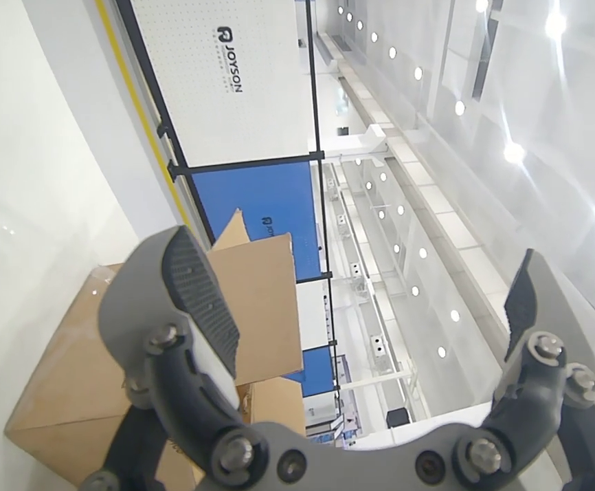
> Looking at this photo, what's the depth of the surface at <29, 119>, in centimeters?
42.8 centimeters
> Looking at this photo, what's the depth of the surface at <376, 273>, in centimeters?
672.1 centimeters
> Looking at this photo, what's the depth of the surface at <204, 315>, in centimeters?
10.2 centimeters
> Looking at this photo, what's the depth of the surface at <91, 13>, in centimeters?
178.5 centimeters
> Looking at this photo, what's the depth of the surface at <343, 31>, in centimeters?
801.6 centimeters
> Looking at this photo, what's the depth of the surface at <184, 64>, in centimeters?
222.1 centimeters
